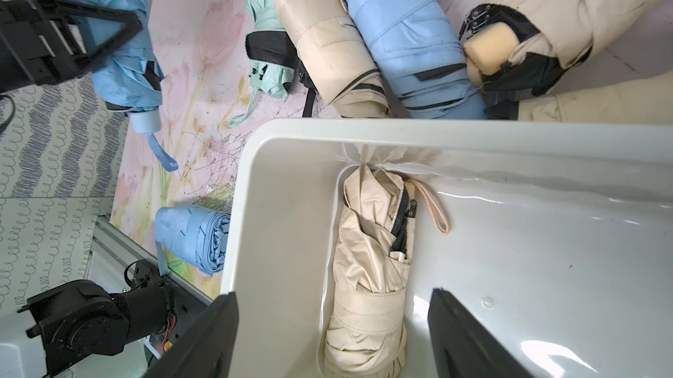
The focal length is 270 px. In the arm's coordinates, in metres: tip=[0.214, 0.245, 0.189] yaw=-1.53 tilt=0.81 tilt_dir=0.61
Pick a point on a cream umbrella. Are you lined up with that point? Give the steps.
Cream umbrella: pixel (332, 51)
Going straight down, the gripper lands at: (427, 249)
Offset right in the picture ~ -0.051 m
Offset up in the picture ~ 0.152 m
Picture right, in the arm's axes = (cos(yaw), sin(yaw)) = (cos(-1.53), sin(-1.53)) = (0.041, -0.999)
Picture up, in the arm's axes = (-sin(yaw), cos(yaw)) = (0.999, 0.041)
Move = offset right * picture right + offset up * picture up = -0.051 * (0.041, -0.999) + 0.152 * (0.999, 0.041) = (0.150, 0.057) m
Target = tip + move = (0.214, 0.245) + (0.150, 0.057) = (0.364, 0.302) m
Distance to move = sqrt(0.150**2 + 0.057**2) = 0.160 m
Lined up (within 0.02 m)? 0.160 >= 0.02, so no
